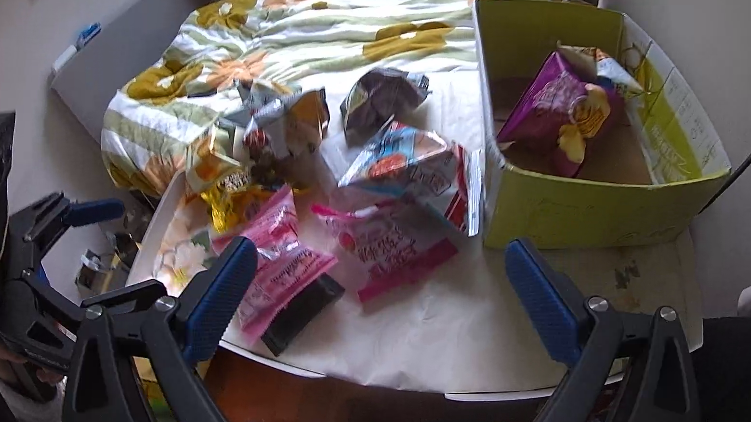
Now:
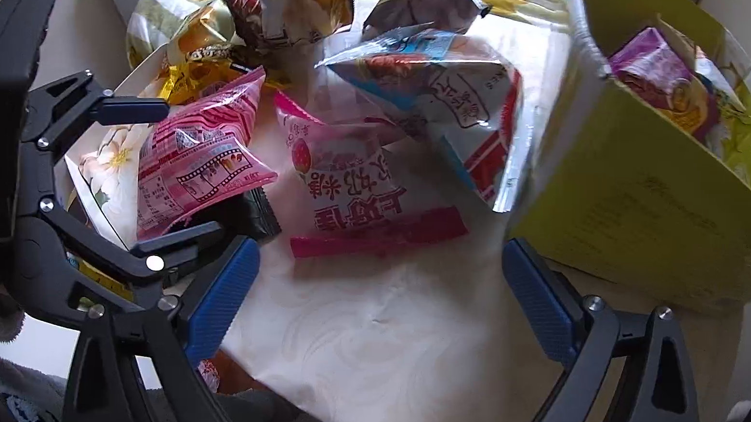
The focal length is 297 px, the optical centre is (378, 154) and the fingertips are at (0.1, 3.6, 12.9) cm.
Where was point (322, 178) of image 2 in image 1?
[365, 250]
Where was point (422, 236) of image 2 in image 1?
[433, 262]
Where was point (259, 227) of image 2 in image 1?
[329, 291]
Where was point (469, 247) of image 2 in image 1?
[462, 258]
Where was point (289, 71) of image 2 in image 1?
[300, 177]
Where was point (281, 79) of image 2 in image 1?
[296, 185]
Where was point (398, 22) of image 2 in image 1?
[368, 120]
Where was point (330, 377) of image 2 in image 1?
[412, 360]
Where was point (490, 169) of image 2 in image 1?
[460, 213]
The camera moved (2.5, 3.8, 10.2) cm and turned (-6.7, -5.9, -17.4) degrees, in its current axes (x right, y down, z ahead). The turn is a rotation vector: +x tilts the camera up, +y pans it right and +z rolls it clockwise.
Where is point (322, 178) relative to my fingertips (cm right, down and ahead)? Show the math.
Same point in image 1: (365, 250)
Lens distortion: small
Without the rotation = (365, 250) rotated by (6.7, 5.9, 17.4) degrees = (373, 210)
Parallax in x = 373 - 322 = 51 px
Pixels from centre = 373 - 378 = -5 px
Depth = (focal length * move right - pixels from centre * move ahead) / parallax = (297 * 2.5 - (-5) * 10.2) / 51 = (742.5 - (-51)) / 51 = 793.5 / 51 = 15.6 cm
Right of the camera = (x - centre x) * depth / focal length = (322 - 378) * 15.6 / 297 = -2.9 cm
Down from the camera = (y - centre y) * depth / focal length = (178 - 154) * 15.6 / 297 = 1.3 cm
Offset = (right, down, depth) - fingertips = (-2.9, 1.3, 15.6) - (0.1, 3.6, 12.9) = (-3.0, -2.3, 2.7) cm
Between the fingers? no
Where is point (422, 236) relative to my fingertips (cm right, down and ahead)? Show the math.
Same point in image 1: (433, 262)
Lens distortion: too large to triangulate
Depth by eye ≈ 16.2 cm
Right of the camera ≈ 2.5 cm
Down from the camera ≈ 4.6 cm
Offset = (right, down, depth) - fingertips = (2.5, 4.6, 16.2) - (0.1, 3.6, 12.9) = (2.4, 1.0, 3.3) cm
Between the fingers? no
